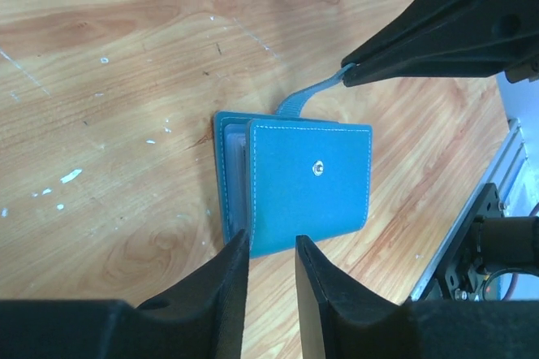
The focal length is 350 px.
<question>How far does the hand have to reach forward to get level with the small white scrap seen at (75, 172), in millimeters?</question>
<answer>18 mm</answer>
<question>How far does the small white scrap seen at (75, 172) sit to either side of the jaws, in millimeters?</question>
<answer>82 mm to the left</answer>
<question>teleop check: sideways distance from claw to the card holder seen at (293, 162), in millimeters?</question>
<answer>9 mm to the right</answer>
<question>Measured only along the gripper's pointing direction, how far away from the fingertips is the card holder seen at (293, 162), in millimeters?</question>
<answer>51 mm</answer>
